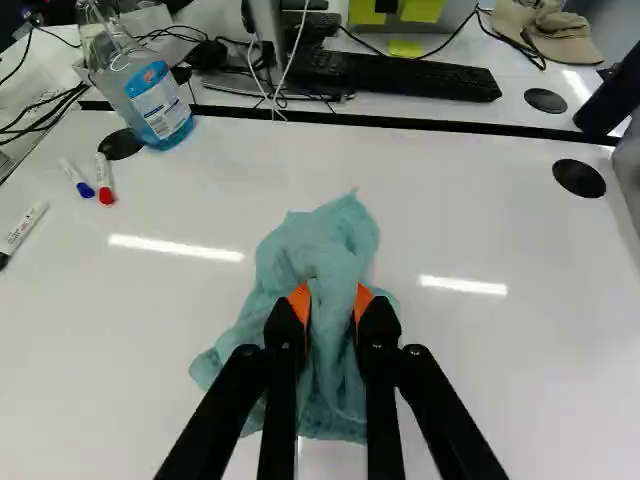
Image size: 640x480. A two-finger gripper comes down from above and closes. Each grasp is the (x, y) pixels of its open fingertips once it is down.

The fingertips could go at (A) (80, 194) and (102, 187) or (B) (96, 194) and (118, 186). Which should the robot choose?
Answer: B

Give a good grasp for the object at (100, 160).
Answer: [[94, 183], [116, 175]]

